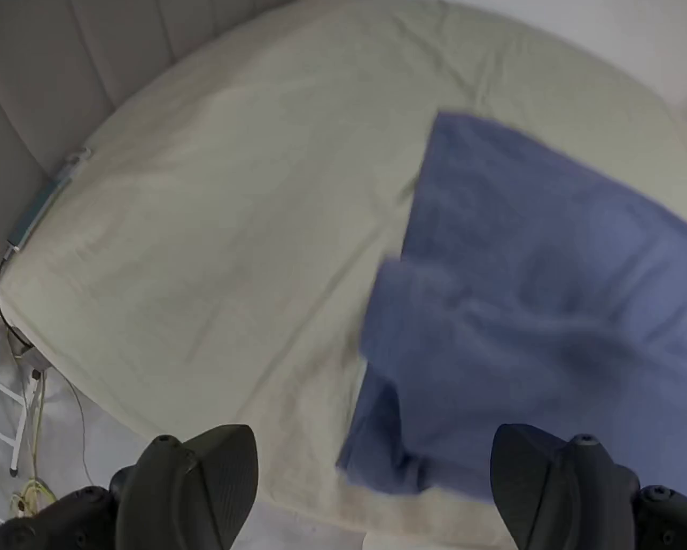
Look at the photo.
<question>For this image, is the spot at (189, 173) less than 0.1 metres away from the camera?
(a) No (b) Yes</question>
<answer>(a)</answer>
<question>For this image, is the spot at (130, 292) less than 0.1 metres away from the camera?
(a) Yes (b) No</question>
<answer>(b)</answer>
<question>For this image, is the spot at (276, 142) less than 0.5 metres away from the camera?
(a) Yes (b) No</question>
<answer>(a)</answer>
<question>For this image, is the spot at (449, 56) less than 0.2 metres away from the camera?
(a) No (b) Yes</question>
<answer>(a)</answer>
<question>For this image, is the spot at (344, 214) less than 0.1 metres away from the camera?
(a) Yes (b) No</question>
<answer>(b)</answer>
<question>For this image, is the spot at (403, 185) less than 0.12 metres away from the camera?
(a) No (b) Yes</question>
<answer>(a)</answer>
